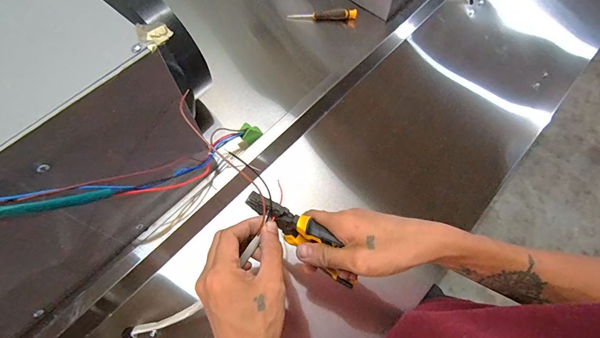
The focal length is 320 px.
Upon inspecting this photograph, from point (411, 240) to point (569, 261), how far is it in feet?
0.555

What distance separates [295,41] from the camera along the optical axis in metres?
0.848

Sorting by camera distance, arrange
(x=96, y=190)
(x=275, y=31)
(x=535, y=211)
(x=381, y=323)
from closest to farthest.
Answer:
1. (x=96, y=190)
2. (x=381, y=323)
3. (x=275, y=31)
4. (x=535, y=211)

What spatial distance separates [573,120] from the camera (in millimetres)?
1825

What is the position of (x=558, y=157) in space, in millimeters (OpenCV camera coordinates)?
(1416, -60, 1729)

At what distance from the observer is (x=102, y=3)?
29.5 cm

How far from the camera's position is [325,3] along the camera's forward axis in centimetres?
68.5

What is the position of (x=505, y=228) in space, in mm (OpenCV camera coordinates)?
(993, 288, 1514)

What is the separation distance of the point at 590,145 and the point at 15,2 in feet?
7.755

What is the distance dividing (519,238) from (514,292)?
4.740 ft

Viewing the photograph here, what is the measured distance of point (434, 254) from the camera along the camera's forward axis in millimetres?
286

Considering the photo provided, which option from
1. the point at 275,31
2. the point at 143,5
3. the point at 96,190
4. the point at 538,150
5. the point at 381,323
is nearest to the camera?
the point at 96,190

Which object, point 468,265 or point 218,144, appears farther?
point 218,144

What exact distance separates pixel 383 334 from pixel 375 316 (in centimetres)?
4.1

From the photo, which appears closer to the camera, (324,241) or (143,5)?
(324,241)

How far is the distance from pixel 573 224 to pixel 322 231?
5.920 ft

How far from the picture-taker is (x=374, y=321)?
68.9 centimetres

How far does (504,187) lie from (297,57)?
136.5 cm

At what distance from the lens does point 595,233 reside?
60.06 inches

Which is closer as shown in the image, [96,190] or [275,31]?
[96,190]

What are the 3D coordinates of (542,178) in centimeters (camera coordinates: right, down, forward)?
(127.8, 5.2, 165.7)

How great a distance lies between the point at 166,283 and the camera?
19.07 inches

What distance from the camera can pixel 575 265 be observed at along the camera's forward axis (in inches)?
12.12
